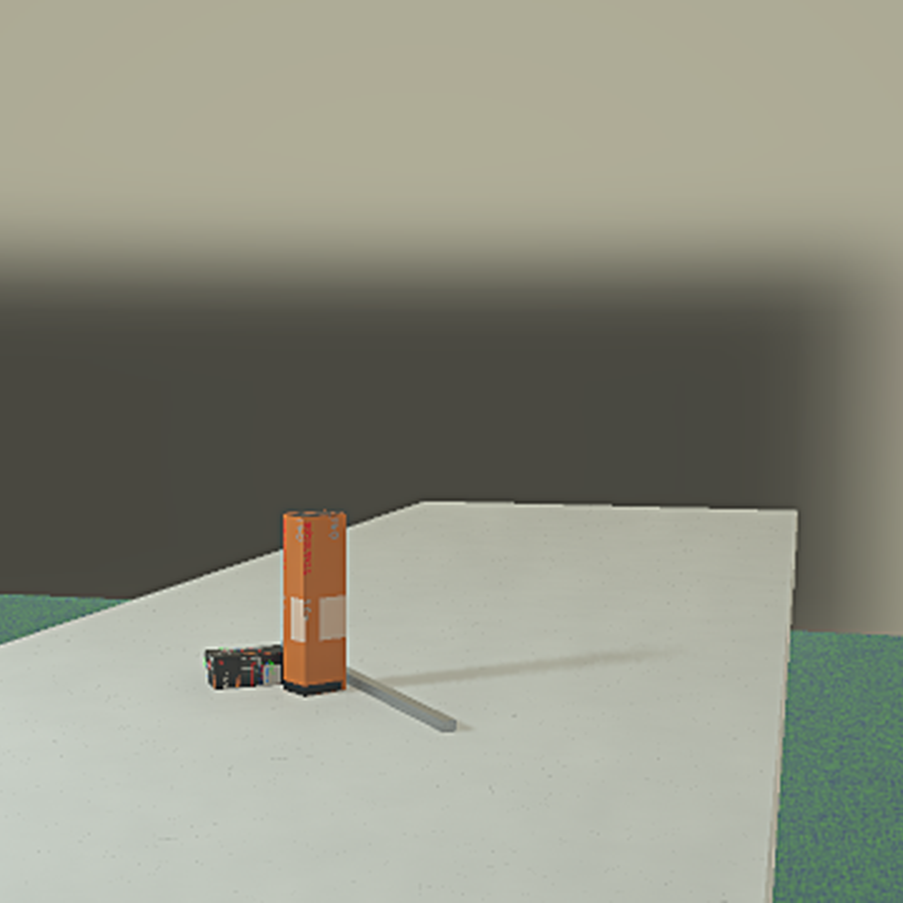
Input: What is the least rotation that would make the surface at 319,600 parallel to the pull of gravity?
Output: 0°
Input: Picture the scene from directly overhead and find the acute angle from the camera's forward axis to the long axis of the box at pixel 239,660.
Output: 67°
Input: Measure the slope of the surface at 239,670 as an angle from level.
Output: 89°
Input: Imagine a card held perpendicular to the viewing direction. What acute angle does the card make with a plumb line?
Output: 3°
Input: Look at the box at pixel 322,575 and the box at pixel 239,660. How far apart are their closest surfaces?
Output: 15 mm
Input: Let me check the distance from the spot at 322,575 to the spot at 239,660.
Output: 90 mm
